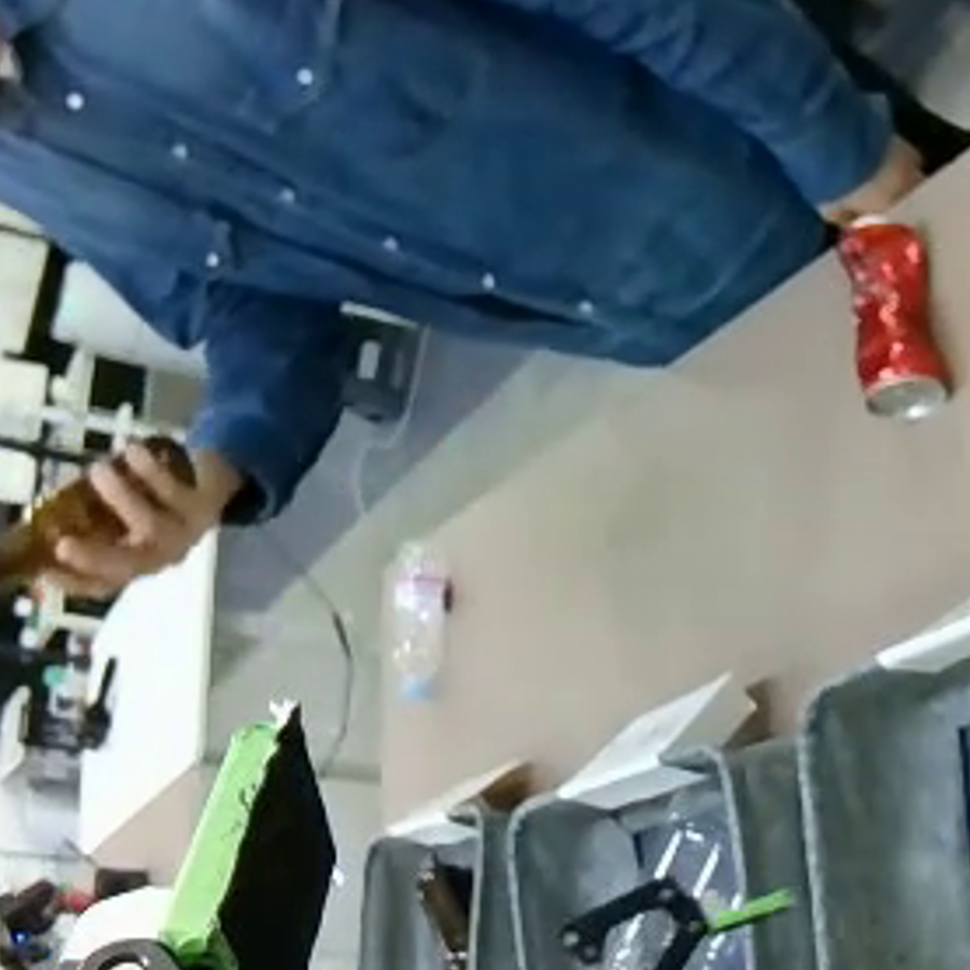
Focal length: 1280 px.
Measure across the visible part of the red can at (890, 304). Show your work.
Real size ≈ 13.5 cm
Opposite edges: (874, 217), (911, 417)
Size in pixels = sqrt((911 - 874)^2 + (417 - 217)^2) = 203 px
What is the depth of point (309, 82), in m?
0.805
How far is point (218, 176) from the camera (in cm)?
86.9
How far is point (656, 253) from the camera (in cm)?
99.3
